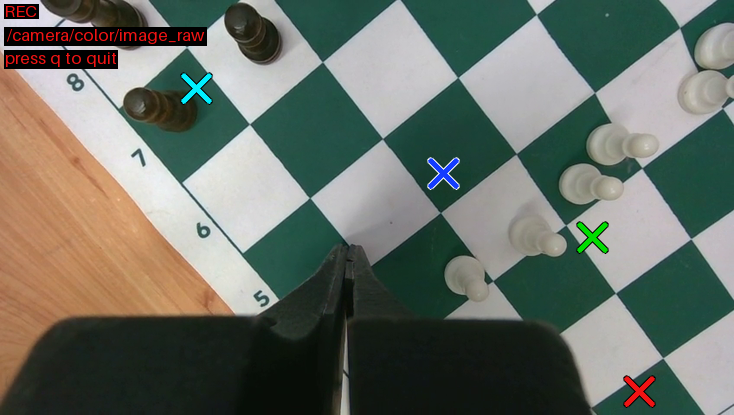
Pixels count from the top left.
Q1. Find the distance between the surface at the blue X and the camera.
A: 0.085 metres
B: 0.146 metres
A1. B: 0.146 metres

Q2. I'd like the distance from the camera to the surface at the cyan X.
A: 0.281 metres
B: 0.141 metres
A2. B: 0.141 metres

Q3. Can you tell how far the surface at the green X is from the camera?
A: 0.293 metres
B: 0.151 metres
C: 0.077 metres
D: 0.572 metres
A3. B: 0.151 metres

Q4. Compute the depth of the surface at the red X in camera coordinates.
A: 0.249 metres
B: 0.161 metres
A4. B: 0.161 metres

